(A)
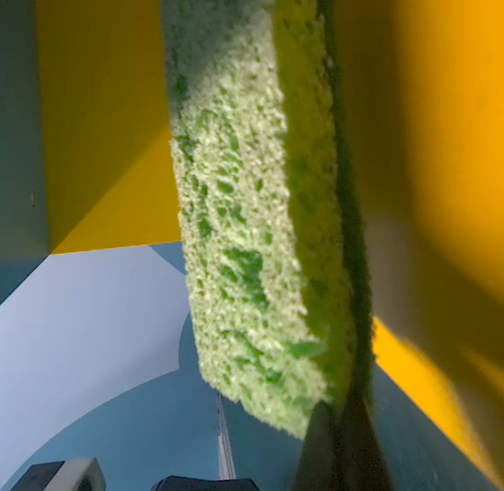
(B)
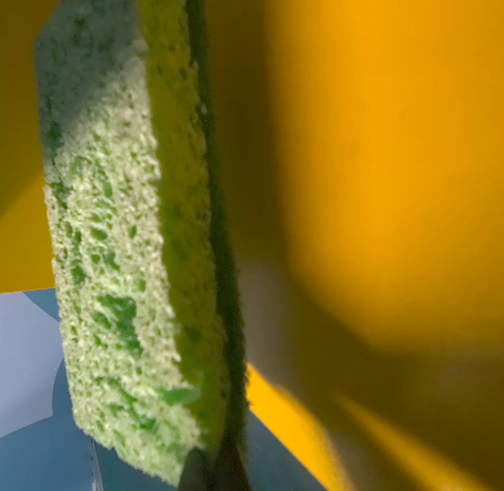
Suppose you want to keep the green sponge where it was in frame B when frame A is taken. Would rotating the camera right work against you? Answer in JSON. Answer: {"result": "no"}
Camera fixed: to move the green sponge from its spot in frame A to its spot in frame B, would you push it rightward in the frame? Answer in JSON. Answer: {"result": "no"}
